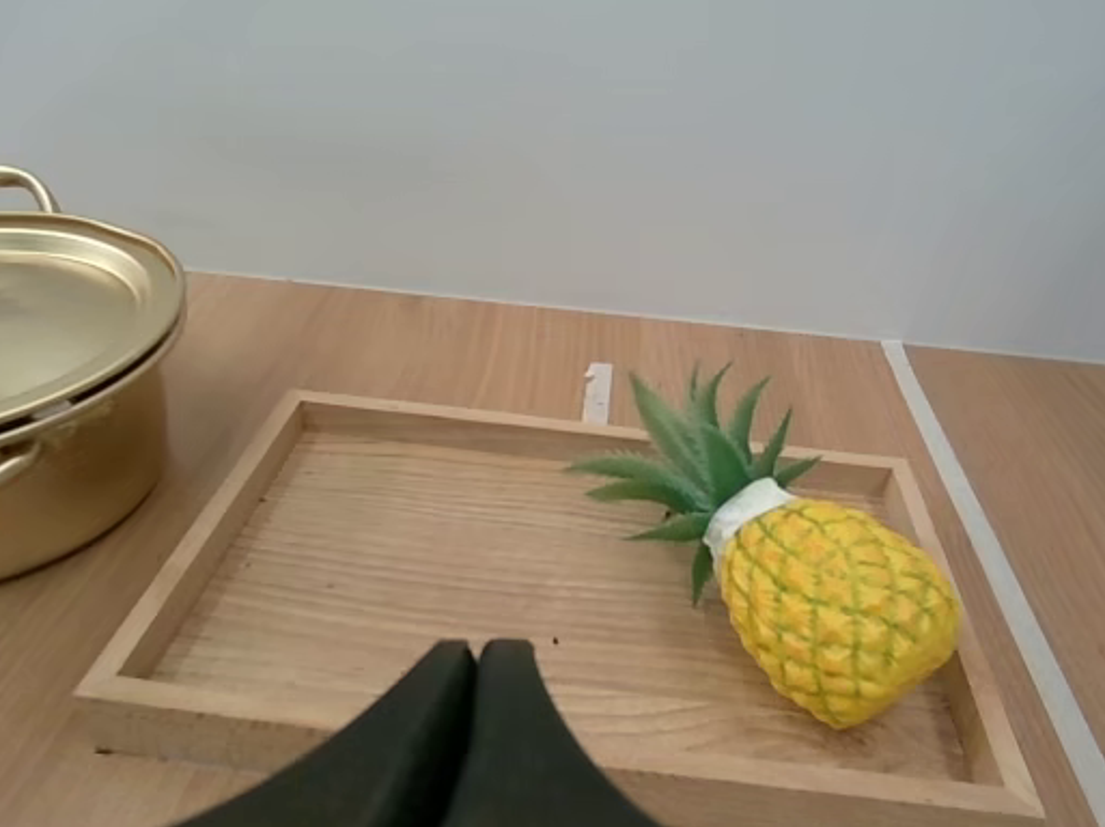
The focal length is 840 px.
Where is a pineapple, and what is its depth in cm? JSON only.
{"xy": [845, 614], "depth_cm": 22.3}
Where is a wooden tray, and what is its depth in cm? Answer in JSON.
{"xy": [371, 530], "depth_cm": 30.8}
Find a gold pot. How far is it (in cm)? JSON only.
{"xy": [26, 337], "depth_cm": 27.8}
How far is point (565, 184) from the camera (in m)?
0.441
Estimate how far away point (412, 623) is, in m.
0.273
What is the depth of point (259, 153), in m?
0.444
